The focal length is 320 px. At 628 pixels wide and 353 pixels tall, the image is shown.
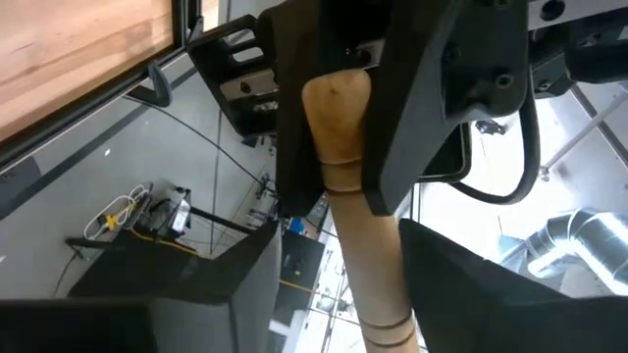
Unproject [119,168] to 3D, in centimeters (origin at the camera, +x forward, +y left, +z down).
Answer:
(206.0, 125.5, -7.0)

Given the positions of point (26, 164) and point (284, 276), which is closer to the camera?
point (26, 164)

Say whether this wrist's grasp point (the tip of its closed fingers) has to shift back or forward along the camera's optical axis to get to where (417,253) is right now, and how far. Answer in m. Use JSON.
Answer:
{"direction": "back", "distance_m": 0.020}

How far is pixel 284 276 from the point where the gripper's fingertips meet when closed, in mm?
2779

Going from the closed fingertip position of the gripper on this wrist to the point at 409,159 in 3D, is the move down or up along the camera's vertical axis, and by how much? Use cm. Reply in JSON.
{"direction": "up", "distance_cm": 2.3}

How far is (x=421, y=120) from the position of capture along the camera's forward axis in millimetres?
77

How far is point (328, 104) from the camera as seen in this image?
73 millimetres

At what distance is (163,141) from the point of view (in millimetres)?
2477

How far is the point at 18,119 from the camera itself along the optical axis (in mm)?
386

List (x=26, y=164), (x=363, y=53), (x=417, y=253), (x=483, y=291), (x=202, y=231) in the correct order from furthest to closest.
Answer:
(x=202, y=231) → (x=26, y=164) → (x=363, y=53) → (x=417, y=253) → (x=483, y=291)

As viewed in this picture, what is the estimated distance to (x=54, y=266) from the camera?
1828 mm

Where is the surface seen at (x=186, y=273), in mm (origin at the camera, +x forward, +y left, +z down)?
(2344, 922, 699)

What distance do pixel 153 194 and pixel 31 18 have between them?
99.19 inches

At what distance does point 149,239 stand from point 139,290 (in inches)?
15.49

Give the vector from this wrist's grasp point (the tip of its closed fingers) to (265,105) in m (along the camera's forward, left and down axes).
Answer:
(0.067, 0.036, -0.059)

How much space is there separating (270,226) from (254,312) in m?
0.029

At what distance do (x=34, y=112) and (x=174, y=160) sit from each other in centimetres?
253.0

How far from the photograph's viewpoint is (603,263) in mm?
1670

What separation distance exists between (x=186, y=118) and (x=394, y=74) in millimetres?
2883

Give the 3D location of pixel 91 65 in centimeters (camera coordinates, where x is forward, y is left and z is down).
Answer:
(46.0, 32.1, -16.6)

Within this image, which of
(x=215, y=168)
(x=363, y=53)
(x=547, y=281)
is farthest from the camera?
(x=215, y=168)

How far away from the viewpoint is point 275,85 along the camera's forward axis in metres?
0.151

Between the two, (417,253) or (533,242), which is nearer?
(417,253)

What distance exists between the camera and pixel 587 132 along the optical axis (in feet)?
8.713

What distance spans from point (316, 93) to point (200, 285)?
0.159ft

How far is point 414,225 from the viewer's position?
0.098 metres

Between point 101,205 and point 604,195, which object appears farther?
point 604,195
